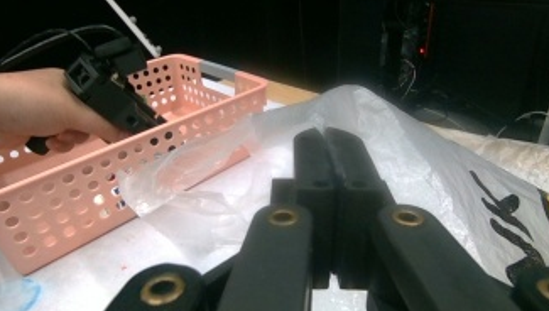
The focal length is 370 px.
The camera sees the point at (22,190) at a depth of 277 millimetres.
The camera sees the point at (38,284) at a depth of 298 millimetres.
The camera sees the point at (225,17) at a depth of 1444 millimetres.
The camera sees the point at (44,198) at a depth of 290 millimetres.
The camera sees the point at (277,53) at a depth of 1550 millimetres.
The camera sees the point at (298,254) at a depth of 62 millimetres.
